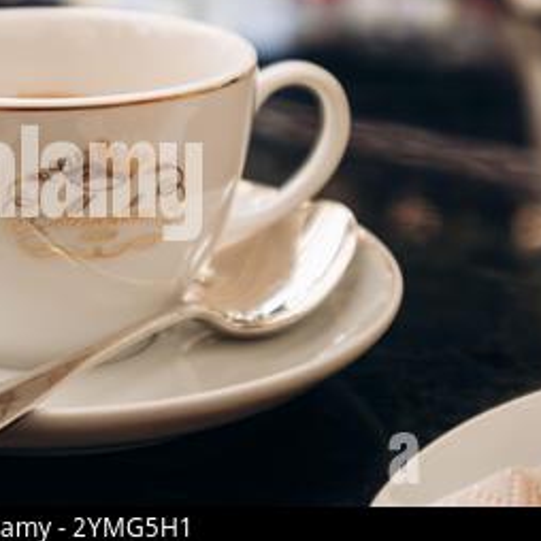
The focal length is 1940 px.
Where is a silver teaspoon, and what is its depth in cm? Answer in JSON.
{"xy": [220, 301], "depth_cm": 44.3}
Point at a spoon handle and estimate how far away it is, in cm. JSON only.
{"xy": [22, 388], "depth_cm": 38.2}
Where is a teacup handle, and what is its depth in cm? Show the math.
Position in the image: (320, 150)
Edge pixels: (256, 231), (326, 71)
Apparent size = sqrt((326 - 256)**2 + (231 - 71)**2) = 175 px
Actual size ~ 4.2 cm
Depth = focal length * actual size / apparent size = 1940 * 4.2 / 175 = 46.6 cm
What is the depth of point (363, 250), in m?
0.459
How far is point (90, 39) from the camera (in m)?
0.471
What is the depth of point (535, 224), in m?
0.506
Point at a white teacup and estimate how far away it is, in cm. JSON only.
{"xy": [67, 103], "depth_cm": 39.1}
